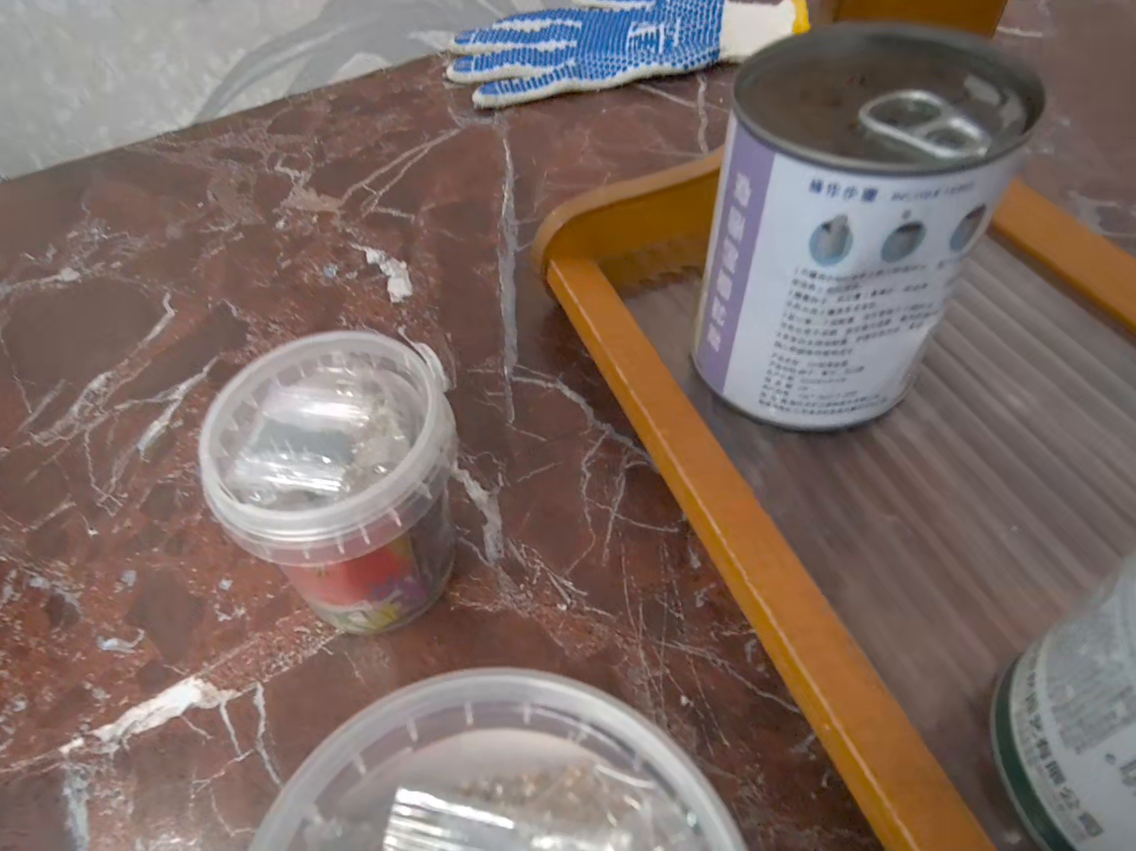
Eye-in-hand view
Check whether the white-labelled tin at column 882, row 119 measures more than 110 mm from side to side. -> no
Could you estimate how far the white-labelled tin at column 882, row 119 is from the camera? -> roughly 17.4 cm
